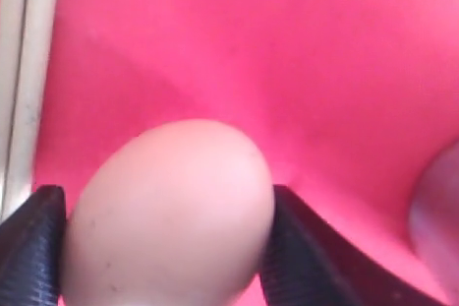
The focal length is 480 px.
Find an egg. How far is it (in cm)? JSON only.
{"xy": [169, 225], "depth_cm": 9.7}
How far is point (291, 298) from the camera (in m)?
0.092
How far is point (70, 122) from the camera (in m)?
0.135
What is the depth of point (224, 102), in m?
0.134
